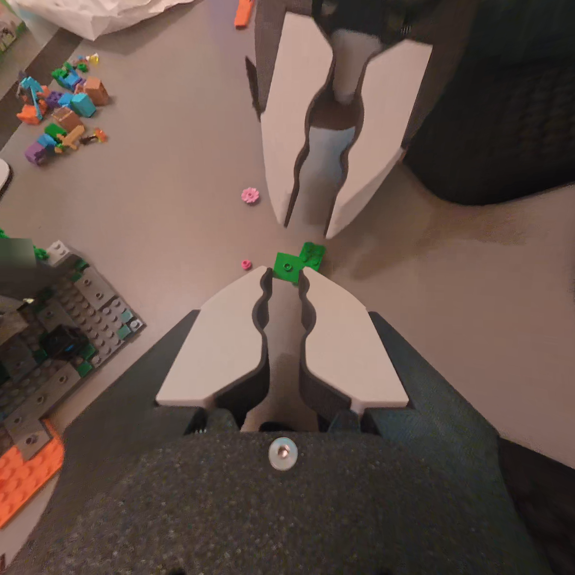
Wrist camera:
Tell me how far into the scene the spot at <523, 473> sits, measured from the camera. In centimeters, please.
12.0 centimeters

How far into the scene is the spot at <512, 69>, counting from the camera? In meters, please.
0.218 meters

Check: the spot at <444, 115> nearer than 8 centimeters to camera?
no

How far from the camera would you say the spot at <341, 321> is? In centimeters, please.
9.0 centimeters

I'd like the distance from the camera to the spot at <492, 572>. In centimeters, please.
3.6 centimeters

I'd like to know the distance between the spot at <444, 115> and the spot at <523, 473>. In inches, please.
10.0 inches

